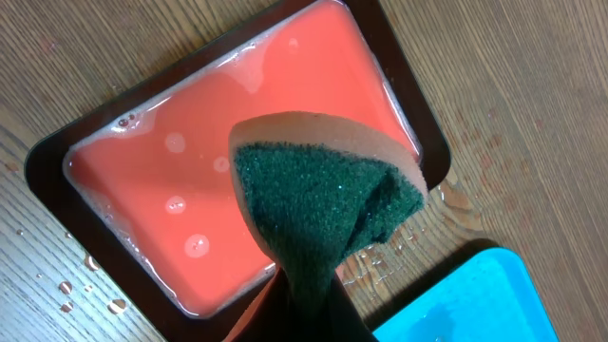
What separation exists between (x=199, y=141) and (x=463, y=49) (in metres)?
0.261

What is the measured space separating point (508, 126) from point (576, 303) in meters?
0.251

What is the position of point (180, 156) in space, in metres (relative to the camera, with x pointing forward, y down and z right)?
(0.243, -0.012, -0.098)

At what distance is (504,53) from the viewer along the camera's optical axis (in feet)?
1.018

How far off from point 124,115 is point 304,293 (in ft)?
0.706

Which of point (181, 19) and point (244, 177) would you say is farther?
point (181, 19)

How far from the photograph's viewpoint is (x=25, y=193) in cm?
22.8

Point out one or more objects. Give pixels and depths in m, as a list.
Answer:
- green-and-brown sponge (323, 205): 0.076 m

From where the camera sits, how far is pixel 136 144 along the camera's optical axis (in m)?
0.234

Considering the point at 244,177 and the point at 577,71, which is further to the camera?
the point at 577,71

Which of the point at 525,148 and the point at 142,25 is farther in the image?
the point at 525,148

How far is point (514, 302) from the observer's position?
13.80 inches

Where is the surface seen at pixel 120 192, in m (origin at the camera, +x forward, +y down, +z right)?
(0.235, 0.016, -0.142)

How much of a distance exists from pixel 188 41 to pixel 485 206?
329mm

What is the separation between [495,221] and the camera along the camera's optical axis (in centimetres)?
33.4

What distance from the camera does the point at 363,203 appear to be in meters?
0.081

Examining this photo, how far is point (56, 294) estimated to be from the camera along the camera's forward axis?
241mm

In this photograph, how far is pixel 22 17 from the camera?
8.42 inches
